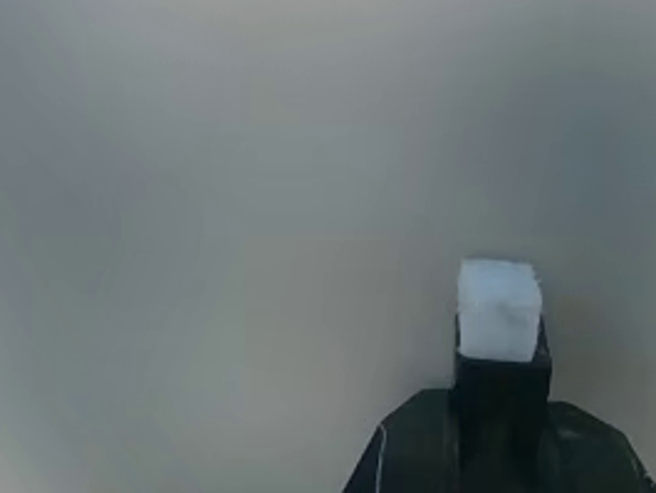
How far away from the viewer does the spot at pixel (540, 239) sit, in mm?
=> 119 mm.
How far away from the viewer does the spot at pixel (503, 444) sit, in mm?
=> 122 mm.
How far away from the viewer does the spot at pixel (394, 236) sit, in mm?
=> 123 mm.
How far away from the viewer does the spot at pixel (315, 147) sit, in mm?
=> 120 mm.
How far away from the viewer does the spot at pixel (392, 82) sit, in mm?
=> 115 mm.
